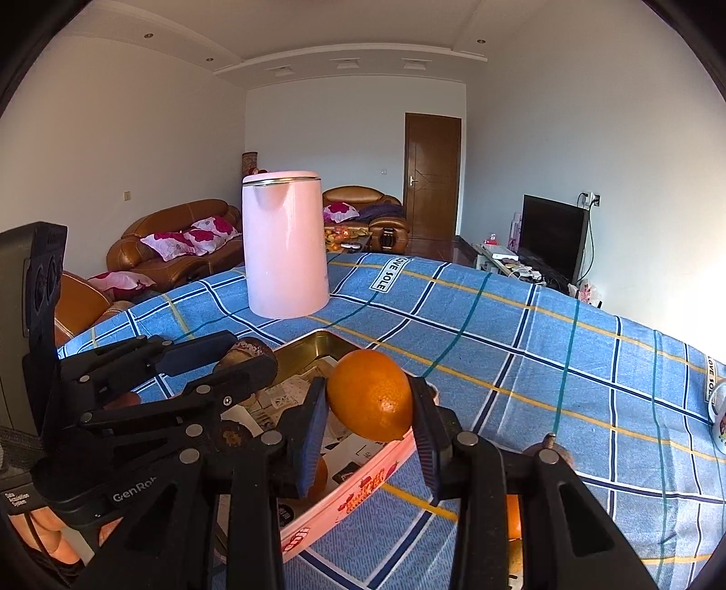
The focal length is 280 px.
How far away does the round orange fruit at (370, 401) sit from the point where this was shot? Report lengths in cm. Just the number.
10.1
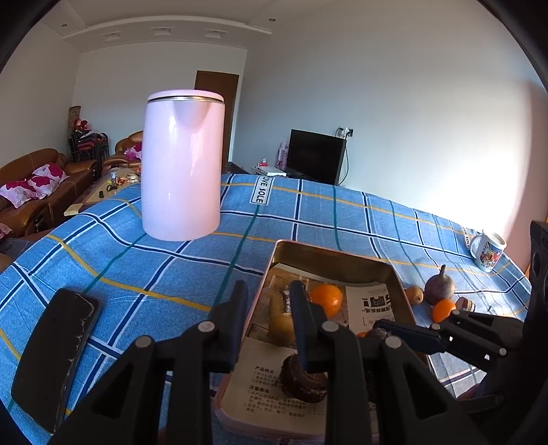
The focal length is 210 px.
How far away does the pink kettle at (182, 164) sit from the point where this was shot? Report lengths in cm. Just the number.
25.0
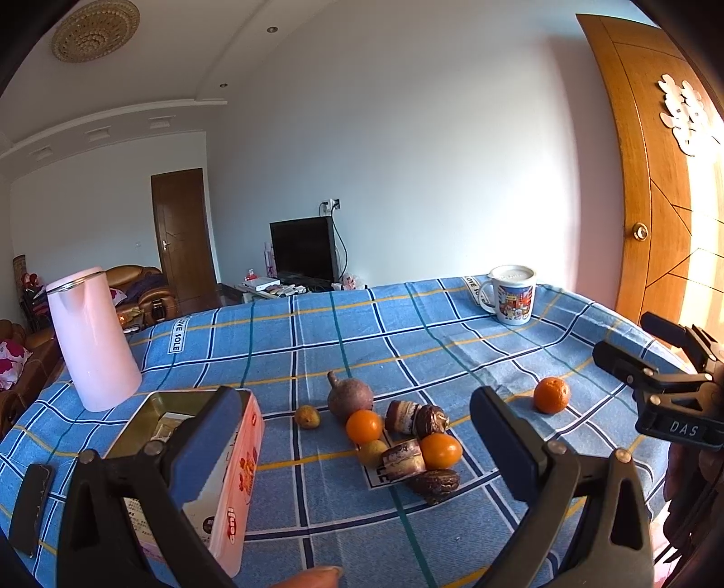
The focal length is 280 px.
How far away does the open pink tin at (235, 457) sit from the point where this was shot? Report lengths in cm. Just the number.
19.1
